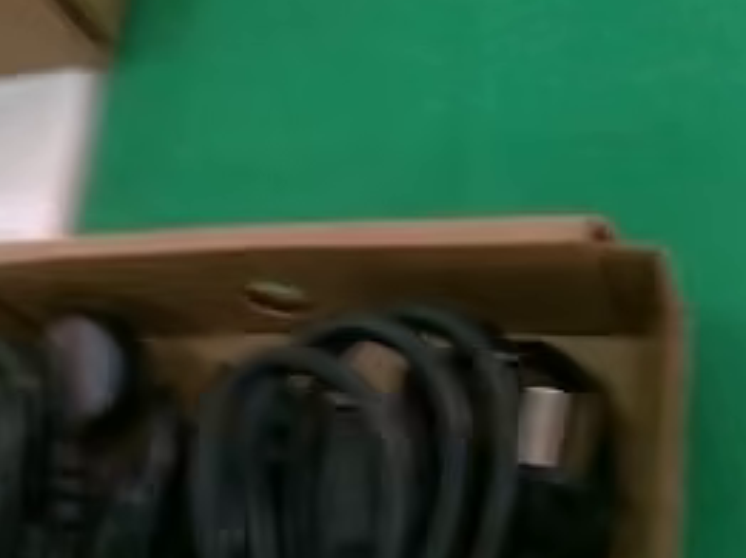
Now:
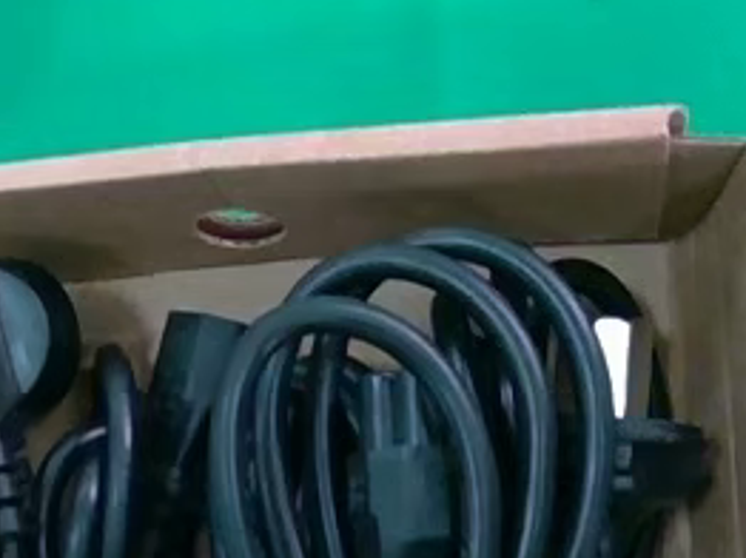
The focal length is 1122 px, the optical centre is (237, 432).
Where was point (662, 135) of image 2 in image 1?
[586, 240]
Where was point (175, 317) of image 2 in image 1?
[219, 367]
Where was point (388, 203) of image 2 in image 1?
[388, 286]
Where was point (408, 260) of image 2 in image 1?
[374, 324]
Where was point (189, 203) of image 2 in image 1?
[234, 274]
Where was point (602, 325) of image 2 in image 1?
[536, 391]
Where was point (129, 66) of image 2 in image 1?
[224, 170]
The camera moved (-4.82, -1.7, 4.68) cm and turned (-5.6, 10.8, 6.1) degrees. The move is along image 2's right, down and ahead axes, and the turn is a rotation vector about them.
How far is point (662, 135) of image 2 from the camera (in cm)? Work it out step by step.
Same point in image 1: (586, 240)
Lens distortion: small
With the camera's turn undone = (586, 240) rotated by (5.6, -10.8, -6.1) degrees = (342, 110)
Disparity in x = 342 - 662 = -320 px
Pixels from centre = 342 - 237 = 105 px
Depth = (focal length × move right - pixels from centre × move ahead) / disparity = (1122 × (-4.82) - 105 × 4.68) / (-320) = (-5408.04 - 491.4) / (-320) = -5899.44 / (-320) = 18.4 cm
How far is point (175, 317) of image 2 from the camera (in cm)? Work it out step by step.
Same point in image 1: (219, 367)
Lens distortion: small
With the camera's turn undone = (219, 367) rotated by (5.6, -10.8, -6.1) degrees = (-10, 267)
Disparity in x = -10 - 175 = -185 px
Pixels from centre = -10 - 237 = -247 px
Depth = (focal length × move right - pixels from centre × move ahead) / disparity = (1122 × (-4.82) - (-247) × 4.68) / (-185) = (-5408.04 - (-1155.96)) / (-185) = -4252.08 / (-185) = 23.0 cm
